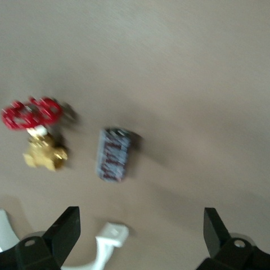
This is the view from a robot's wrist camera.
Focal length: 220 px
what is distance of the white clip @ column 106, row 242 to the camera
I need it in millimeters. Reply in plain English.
Close to 232mm.

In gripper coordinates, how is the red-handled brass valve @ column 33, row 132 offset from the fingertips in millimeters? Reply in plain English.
109mm to the left, 63mm up and 54mm forward.

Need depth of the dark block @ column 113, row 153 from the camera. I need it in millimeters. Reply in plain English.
200mm or so.

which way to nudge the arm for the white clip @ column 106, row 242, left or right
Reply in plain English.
Left, as far as I can tell.

